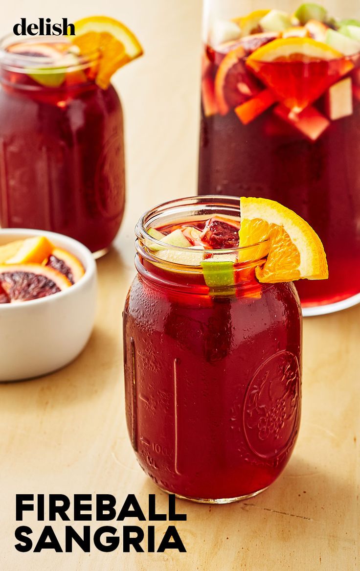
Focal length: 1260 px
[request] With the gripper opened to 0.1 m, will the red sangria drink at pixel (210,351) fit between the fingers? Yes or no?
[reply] yes
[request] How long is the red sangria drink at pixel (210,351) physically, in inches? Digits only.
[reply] 5.5
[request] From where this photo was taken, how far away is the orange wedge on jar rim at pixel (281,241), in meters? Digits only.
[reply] 0.560
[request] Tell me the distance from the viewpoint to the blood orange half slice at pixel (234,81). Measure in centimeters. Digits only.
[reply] 70.2
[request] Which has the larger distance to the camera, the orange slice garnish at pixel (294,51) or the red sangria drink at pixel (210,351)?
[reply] orange slice garnish
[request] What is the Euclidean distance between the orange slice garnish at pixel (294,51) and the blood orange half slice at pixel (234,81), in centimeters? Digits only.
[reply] 3.9
